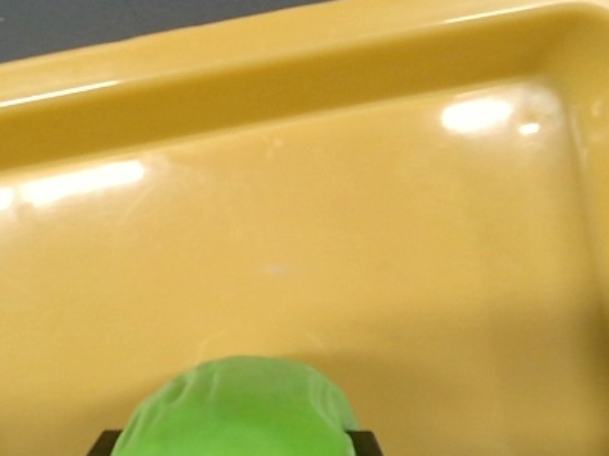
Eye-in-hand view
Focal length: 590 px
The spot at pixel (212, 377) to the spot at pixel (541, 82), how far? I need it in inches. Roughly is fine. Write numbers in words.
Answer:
Six inches
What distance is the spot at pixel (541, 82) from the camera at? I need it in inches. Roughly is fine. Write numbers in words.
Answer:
Eight inches
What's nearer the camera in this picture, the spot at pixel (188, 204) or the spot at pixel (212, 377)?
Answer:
The spot at pixel (212, 377)
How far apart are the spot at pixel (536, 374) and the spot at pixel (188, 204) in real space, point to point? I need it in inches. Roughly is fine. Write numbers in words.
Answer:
Five inches
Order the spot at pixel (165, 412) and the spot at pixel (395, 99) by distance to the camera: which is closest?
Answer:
The spot at pixel (165, 412)
